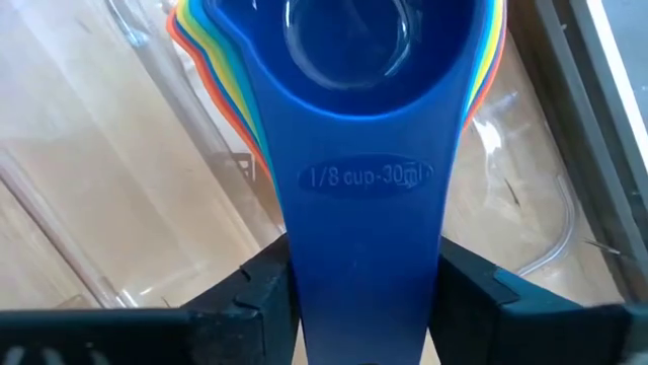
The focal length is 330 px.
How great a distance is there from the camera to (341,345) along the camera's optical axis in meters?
0.090

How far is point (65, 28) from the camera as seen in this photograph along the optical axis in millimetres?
135

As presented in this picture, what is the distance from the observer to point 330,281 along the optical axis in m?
0.080

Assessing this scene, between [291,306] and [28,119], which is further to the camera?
[28,119]

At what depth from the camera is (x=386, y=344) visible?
0.296ft

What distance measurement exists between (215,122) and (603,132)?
0.176m

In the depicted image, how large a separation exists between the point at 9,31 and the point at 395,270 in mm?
178

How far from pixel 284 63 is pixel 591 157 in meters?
0.159

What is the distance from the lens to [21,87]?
138 mm

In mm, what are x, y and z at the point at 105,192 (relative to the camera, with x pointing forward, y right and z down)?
(148, -102, 4)

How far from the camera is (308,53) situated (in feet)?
0.227

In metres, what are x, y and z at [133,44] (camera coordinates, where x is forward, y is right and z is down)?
(0.138, -0.084, -0.059)

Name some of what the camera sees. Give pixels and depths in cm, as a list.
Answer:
- small blue cup (353, 61): 6.9 cm

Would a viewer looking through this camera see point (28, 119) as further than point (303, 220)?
Yes

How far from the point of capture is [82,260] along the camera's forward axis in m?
0.152

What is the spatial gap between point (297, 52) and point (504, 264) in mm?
156

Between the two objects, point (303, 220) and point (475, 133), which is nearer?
point (303, 220)

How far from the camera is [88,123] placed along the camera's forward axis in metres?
0.142
